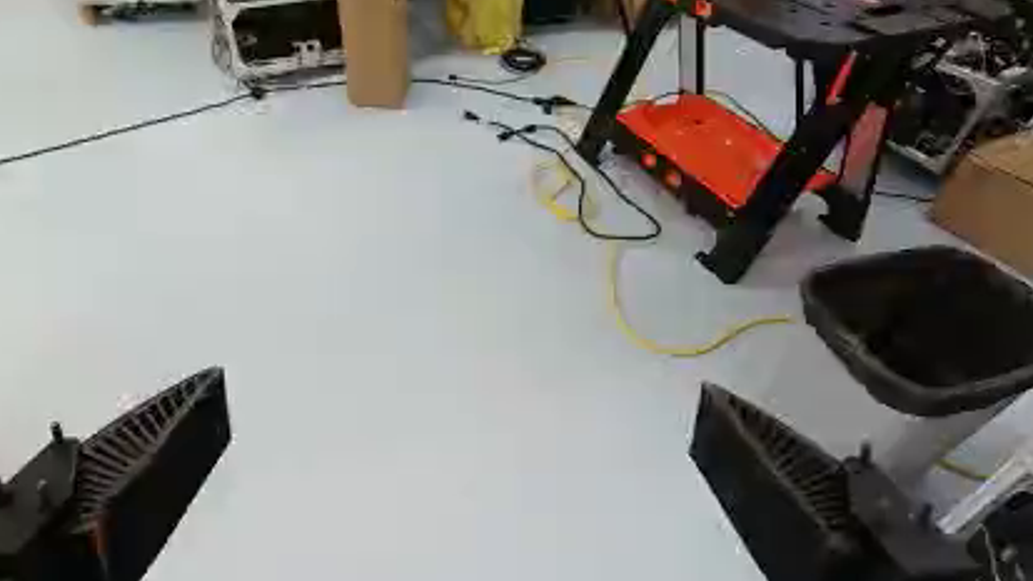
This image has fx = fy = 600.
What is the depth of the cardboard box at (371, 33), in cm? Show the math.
True span ≈ 23.6 cm
Endpoints: (343, 33), (407, 33)
Span in pixels = 407 - 343 = 64 px
Distance = focal length * true span / span in pixels = 600 * 23.6 / 64 = 221.2 cm
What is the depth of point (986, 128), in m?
1.81
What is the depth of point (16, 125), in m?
2.11
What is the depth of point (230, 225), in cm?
171.8
